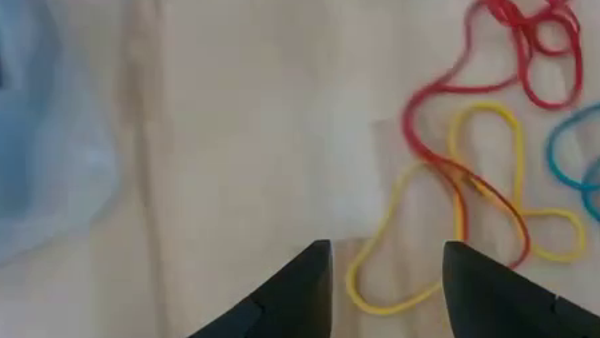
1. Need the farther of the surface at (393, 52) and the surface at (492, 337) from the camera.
the surface at (393, 52)
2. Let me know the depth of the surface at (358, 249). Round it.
approx. 7 inches
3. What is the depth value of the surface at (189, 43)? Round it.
approx. 8 inches
